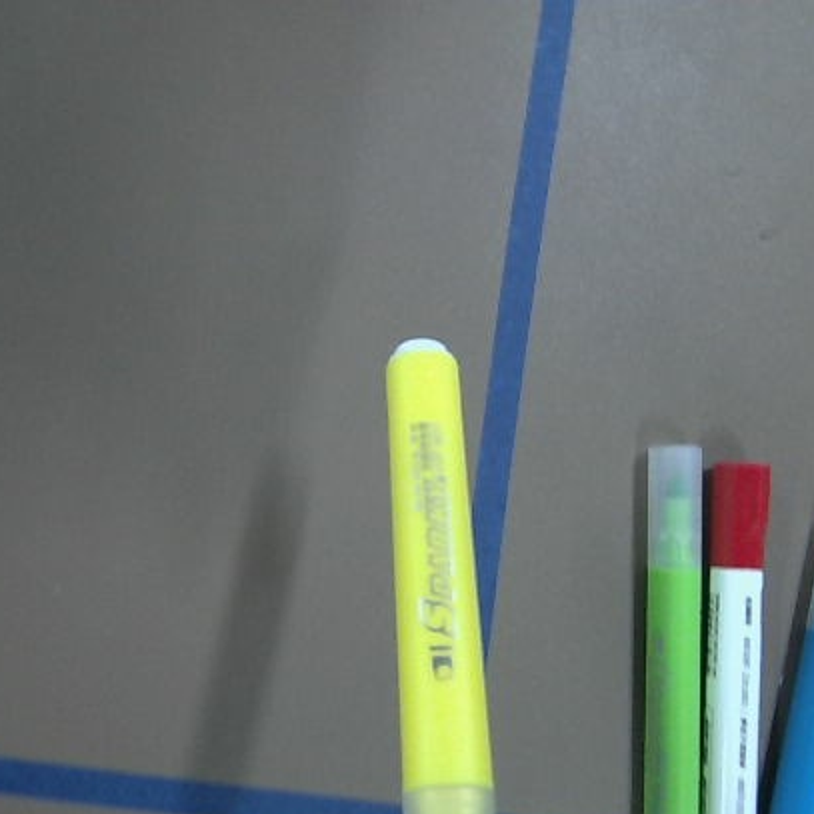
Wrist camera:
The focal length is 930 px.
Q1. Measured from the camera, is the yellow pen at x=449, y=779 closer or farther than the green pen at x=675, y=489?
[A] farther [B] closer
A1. [B]

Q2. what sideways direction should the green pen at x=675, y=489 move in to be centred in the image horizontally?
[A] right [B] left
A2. [B]

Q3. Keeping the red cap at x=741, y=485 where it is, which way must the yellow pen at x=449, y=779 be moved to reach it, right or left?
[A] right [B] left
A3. [A]

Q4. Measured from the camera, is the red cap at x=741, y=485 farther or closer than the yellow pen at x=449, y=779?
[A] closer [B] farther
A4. [B]

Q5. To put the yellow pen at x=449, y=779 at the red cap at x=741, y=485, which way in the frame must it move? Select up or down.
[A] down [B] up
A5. [B]

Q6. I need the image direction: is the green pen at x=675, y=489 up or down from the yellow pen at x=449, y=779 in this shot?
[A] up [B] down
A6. [A]

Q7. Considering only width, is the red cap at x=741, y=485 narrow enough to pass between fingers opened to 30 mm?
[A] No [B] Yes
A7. [B]

